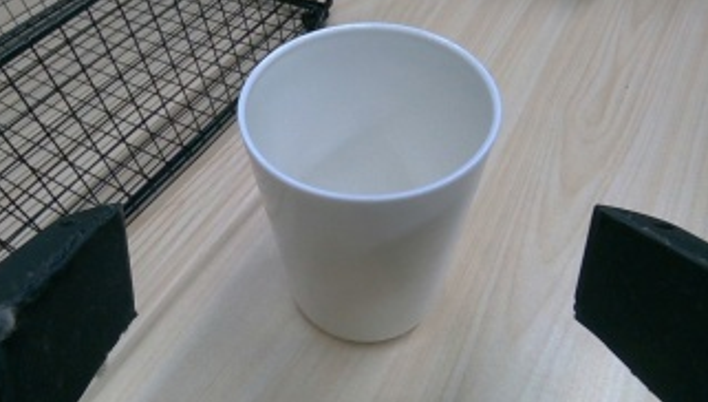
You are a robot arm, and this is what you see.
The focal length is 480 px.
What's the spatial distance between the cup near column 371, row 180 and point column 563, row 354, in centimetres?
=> Approx. 10.0 centimetres
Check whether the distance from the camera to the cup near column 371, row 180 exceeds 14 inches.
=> No
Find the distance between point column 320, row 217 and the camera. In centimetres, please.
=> Approx. 12.1 centimetres
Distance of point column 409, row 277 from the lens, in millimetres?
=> Approx. 150 millimetres
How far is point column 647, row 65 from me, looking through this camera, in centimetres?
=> Approx. 29.8 centimetres
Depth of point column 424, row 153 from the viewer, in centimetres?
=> Approx. 18.1 centimetres
